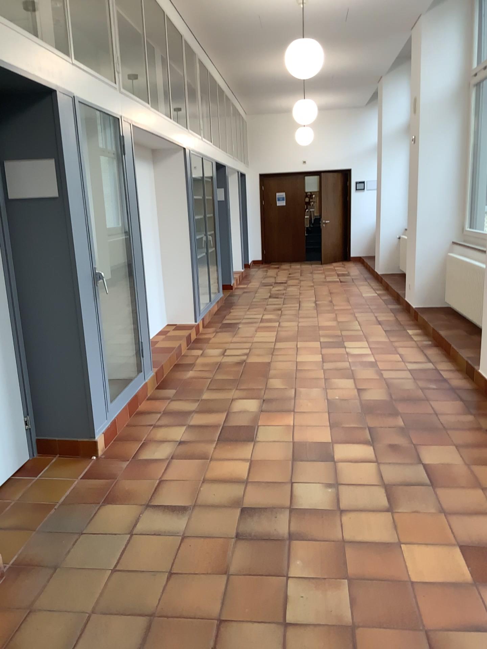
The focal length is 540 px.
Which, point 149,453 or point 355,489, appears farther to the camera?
point 149,453

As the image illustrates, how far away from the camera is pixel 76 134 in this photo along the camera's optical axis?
3314mm

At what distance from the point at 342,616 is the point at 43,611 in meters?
1.14

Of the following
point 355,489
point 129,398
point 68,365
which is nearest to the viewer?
point 355,489

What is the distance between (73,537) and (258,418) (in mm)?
1638

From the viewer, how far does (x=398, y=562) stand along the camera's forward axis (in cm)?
226

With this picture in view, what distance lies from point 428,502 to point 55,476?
80.5 inches

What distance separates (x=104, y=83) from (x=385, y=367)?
320 cm

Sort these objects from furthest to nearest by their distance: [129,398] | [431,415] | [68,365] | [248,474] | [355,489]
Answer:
1. [129,398]
2. [431,415]
3. [68,365]
4. [248,474]
5. [355,489]

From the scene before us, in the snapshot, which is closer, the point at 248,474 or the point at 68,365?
the point at 248,474

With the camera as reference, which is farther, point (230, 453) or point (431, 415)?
point (431, 415)

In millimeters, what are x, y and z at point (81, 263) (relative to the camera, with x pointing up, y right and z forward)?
(316, -950, 3174)

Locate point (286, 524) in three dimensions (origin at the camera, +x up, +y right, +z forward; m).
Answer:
(-0.99, 0.21, 2.56)

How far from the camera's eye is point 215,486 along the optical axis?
2.94 meters

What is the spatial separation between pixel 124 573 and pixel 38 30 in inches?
143

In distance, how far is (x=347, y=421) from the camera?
3729mm

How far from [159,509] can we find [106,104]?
8.66 ft

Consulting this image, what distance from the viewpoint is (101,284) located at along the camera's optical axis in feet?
13.1

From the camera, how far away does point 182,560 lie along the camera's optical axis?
2.34 m

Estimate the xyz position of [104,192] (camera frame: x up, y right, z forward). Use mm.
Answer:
(974, -1080, 4207)

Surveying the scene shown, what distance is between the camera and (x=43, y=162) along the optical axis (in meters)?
3.03

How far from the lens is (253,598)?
2.11 m

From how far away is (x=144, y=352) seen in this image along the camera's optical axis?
450 cm
